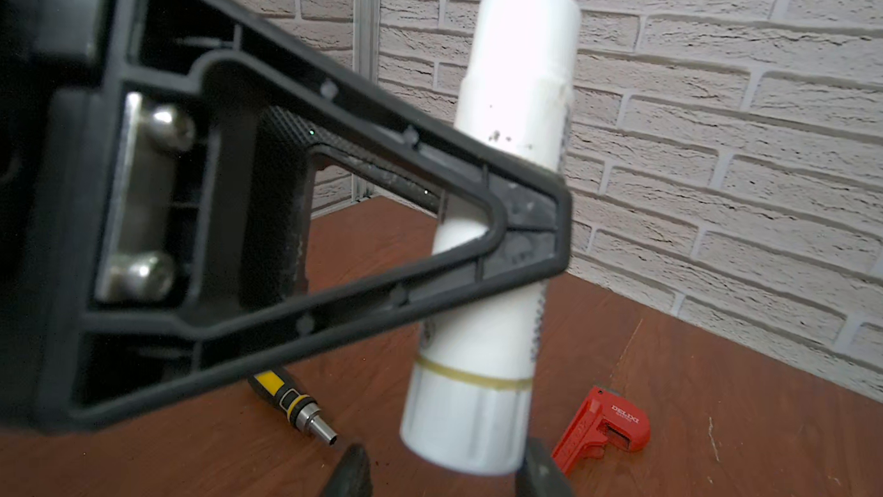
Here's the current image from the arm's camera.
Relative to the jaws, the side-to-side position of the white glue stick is 0.6 cm to the right.
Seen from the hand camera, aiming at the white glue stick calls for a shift up.
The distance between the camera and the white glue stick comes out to 7.9 cm.
